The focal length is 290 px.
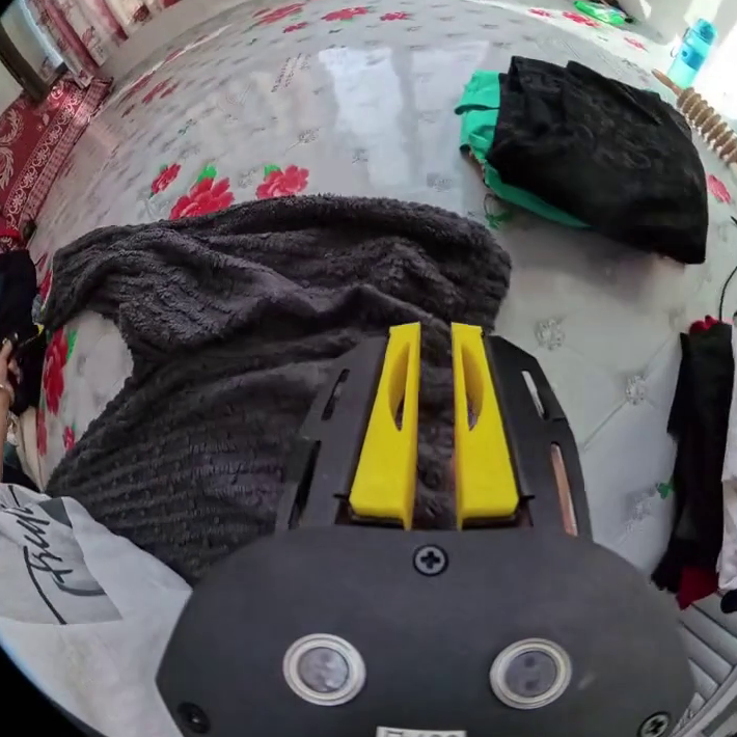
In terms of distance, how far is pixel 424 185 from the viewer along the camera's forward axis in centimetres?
32.8

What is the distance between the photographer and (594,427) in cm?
24.9

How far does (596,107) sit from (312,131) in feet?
1.42

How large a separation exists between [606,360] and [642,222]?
0.523 ft

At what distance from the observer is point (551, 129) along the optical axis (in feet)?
0.59

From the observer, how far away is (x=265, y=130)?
1.358 ft

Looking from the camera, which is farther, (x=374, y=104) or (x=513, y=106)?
(x=374, y=104)

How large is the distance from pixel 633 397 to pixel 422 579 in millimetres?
346

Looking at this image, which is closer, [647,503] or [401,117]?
[647,503]

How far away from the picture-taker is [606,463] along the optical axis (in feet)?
0.79

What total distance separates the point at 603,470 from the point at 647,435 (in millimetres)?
72

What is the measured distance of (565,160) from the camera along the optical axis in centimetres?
18.3

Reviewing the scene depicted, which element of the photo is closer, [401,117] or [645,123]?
[645,123]

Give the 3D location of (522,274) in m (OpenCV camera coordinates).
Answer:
(0.173, -0.105, 0.285)

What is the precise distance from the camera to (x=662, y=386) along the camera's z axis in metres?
0.23

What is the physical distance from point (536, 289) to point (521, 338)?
63 mm

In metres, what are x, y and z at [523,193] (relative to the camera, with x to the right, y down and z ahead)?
(0.164, -0.189, 0.246)

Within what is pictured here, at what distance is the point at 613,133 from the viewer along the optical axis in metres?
0.17

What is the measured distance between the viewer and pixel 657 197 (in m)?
0.17

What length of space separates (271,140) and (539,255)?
0.48 meters

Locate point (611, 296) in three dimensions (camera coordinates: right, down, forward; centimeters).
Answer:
(28.6, -8.0, 25.6)
